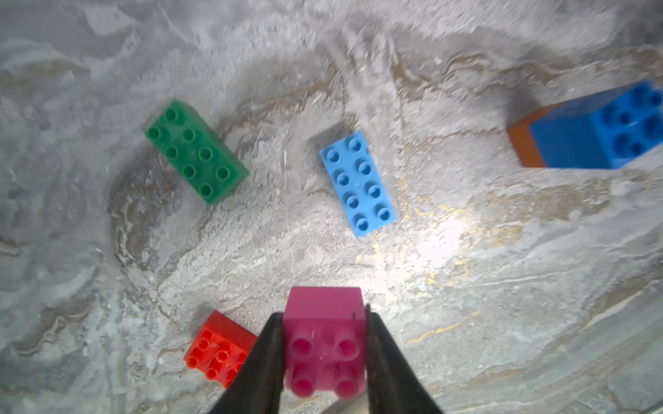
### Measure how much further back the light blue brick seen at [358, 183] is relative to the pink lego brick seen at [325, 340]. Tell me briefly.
Around 7.8 cm deeper.

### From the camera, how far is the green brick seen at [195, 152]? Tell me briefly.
Somewhere near 15.7 cm.

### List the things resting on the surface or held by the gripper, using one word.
Bricks

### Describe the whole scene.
Several studded toy bricks are spread out on a grey and white marbled surface, seen from above. There are green, light blue and red bricks, plus a blue one on top of an orange one. At the bottom, dark gripper fingers are on either side of a pink brick.

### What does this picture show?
A gripper with dark fingers is at a pink toy brick, with other colourful bricks spread over a marbled grey surface.

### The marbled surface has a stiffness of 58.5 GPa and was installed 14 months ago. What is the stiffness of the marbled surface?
The marbled surface has a stiffness of 58.5 GPa.

